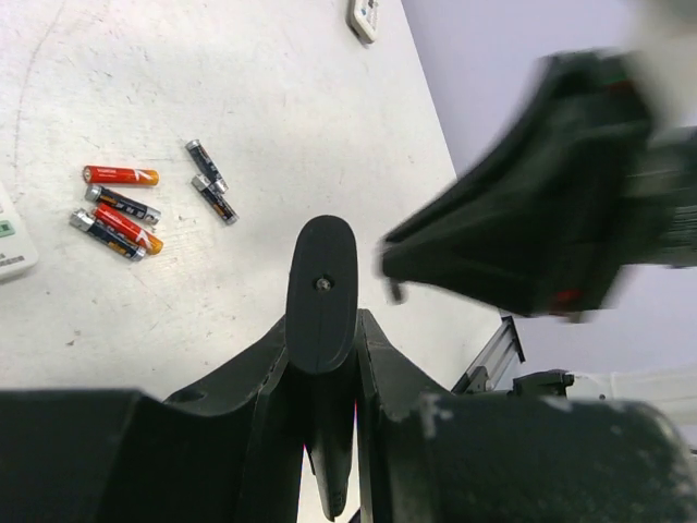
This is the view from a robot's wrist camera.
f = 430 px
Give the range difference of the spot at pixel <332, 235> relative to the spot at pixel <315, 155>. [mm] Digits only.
-346

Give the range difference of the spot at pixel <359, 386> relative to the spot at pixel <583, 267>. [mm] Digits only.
-81

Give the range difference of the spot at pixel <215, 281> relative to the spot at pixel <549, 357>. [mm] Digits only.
-499

